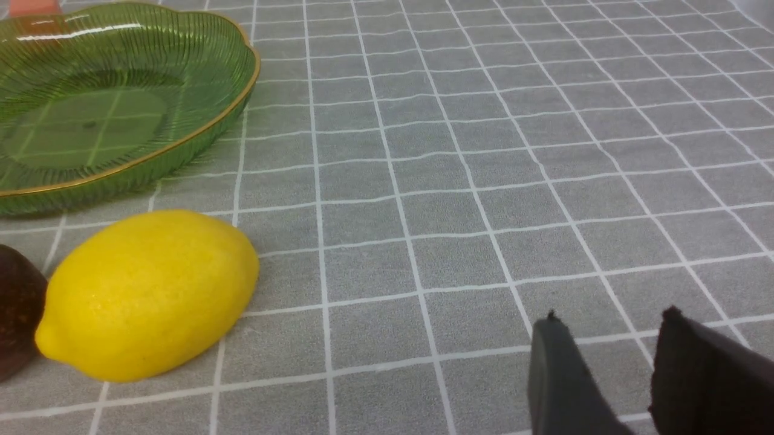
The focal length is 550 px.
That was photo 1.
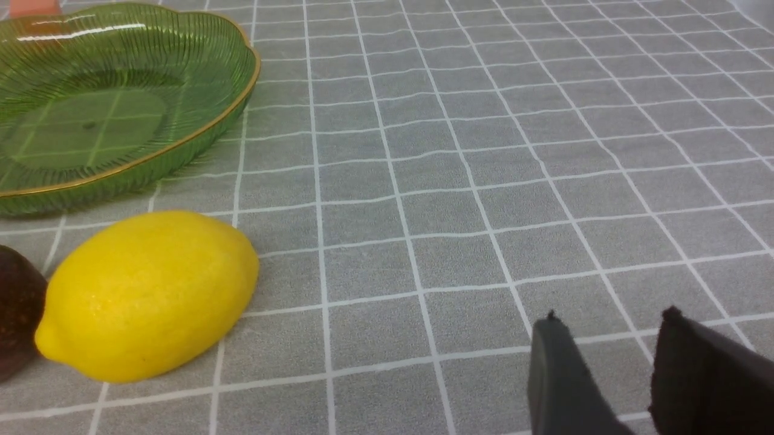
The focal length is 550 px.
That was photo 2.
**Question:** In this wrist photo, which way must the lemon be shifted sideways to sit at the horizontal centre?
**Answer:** right

